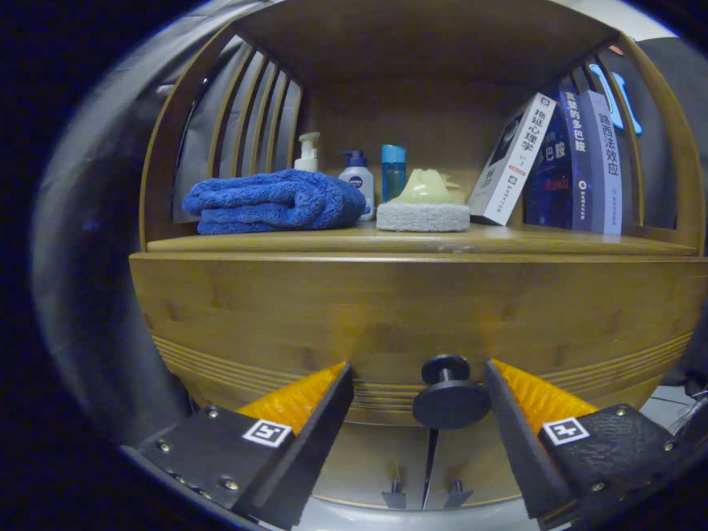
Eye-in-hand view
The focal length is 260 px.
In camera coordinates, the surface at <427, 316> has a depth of 5.1 inches.
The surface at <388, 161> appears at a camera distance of 15.1 inches.
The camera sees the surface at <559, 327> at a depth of 4.5 inches.
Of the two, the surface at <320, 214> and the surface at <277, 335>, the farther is the surface at <320, 214>.
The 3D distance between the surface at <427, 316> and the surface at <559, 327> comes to 3.2 inches.
